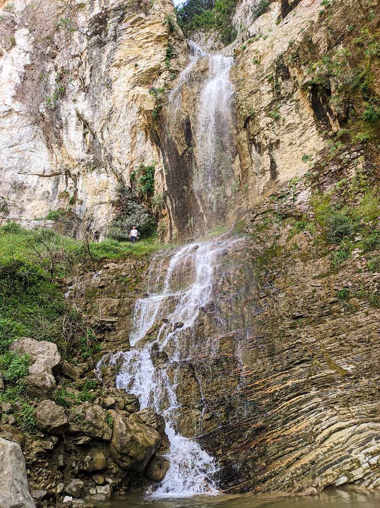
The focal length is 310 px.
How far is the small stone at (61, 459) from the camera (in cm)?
585.9
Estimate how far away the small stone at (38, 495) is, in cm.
513.7
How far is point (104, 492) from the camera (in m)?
5.85
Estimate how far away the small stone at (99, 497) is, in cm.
569.1
